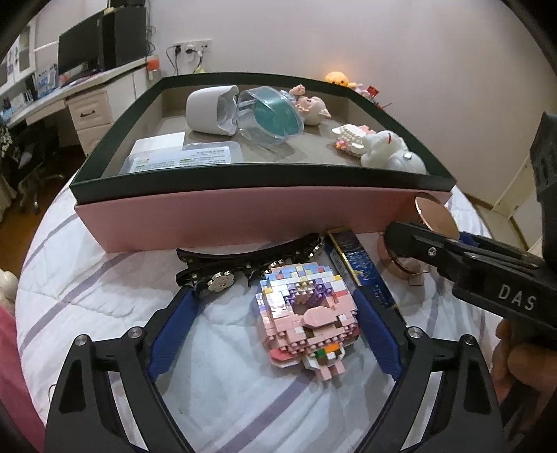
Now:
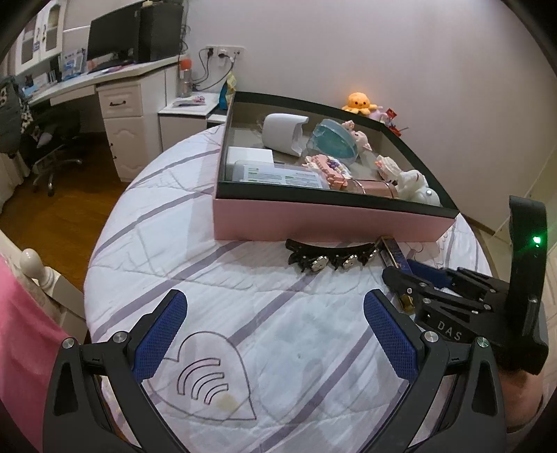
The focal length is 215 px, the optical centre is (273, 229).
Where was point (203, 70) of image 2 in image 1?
[173, 68]
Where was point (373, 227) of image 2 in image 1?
[314, 215]
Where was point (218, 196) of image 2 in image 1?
[80, 201]
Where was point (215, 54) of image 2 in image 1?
[183, 51]
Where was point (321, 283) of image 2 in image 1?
[223, 310]
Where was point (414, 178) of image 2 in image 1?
[385, 139]
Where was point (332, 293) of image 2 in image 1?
[239, 324]
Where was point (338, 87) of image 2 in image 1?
[313, 69]
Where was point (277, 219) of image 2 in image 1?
[151, 221]
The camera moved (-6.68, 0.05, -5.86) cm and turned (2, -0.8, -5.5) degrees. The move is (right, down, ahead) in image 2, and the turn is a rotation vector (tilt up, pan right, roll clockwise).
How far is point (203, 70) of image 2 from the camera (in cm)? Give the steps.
Match in image 1: (173, 68)
Lens distortion: too large to triangulate
Depth ≈ 102.7 cm
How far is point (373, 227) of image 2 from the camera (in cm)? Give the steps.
Match in image 1: (314, 215)
Lens distortion: too large to triangulate
Depth ≈ 18.4 cm
